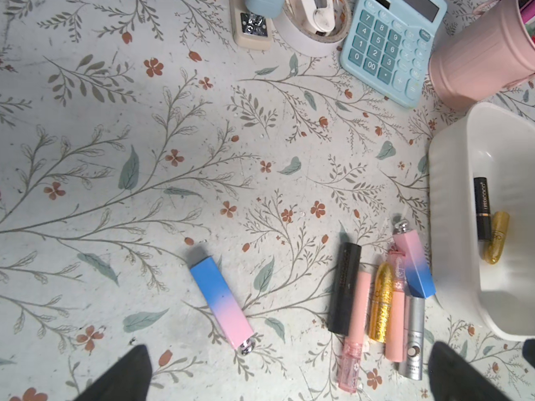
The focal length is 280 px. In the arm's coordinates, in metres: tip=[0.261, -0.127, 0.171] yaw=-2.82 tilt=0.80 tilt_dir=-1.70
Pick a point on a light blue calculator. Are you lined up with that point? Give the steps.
Light blue calculator: at (397, 16)
Spot straight below the gripper: (216, 308)
Gap right in the picture ≈ 0.207 m
Gap up in the picture ≈ 0.317 m
Picture right, in the arm's axes = (cos(yaw), sin(yaw)) = (cos(-2.82), sin(-2.82)) = (-0.949, -0.316)
Picture up, in the arm's axes = (-sin(yaw), cos(yaw)) = (0.316, -0.949)
Move = gap right * picture right + gap up * picture up = 0.207 * (-0.949, -0.316) + 0.317 * (0.316, -0.949) = (-0.096, -0.366) m
Target = tip + move = (0.261, -0.127) + (-0.096, -0.366) = (0.165, -0.493) m
Distance to move = sqrt((-0.096)^2 + (-0.366)^2) = 0.378 m
Lined up (within 0.02 m)? 0.378 >= 0.02, so no
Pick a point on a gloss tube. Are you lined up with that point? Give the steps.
Gloss tube: at (352, 345)
Spot straight below the gripper: (216, 308)
Gap right in the picture ≈ 0.128 m
Gap up in the picture ≈ -0.039 m
Picture right, in the arm's axes = (cos(yaw), sin(yaw)) = (cos(-2.82), sin(-2.82)) = (-0.949, -0.316)
Picture up, in the arm's axes = (-sin(yaw), cos(yaw)) = (0.316, -0.949)
Move = gap right * picture right + gap up * picture up = 0.128 * (-0.949, -0.316) + (-0.039) * (0.316, -0.949) = (-0.134, -0.003) m
Target = tip + move = (0.261, -0.127) + (-0.134, -0.003) = (0.127, -0.130) m
Distance to move = sqrt((-0.134)^2 + (-0.003)^2) = 0.134 m
Lined up (within 0.02 m)? 0.134 >= 0.02, so no
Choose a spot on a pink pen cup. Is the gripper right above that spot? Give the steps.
Pink pen cup: at (489, 58)
Spot straight below the gripper: (216, 308)
Gap right in the picture ≈ 0.293 m
Gap up in the picture ≈ 0.251 m
Picture right, in the arm's axes = (cos(yaw), sin(yaw)) = (cos(-2.82), sin(-2.82)) = (-0.949, -0.316)
Picture up, in the arm's axes = (-sin(yaw), cos(yaw)) = (0.316, -0.949)
Move = gap right * picture right + gap up * picture up = 0.293 * (-0.949, -0.316) + 0.251 * (0.316, -0.949) = (-0.199, -0.331) m
Target = tip + move = (0.261, -0.127) + (-0.199, -0.331) = (0.062, -0.458) m
Distance to move = sqrt((-0.199)^2 + (-0.331)^2) = 0.386 m
Lined up (within 0.02 m)? 0.386 >= 0.02, so no
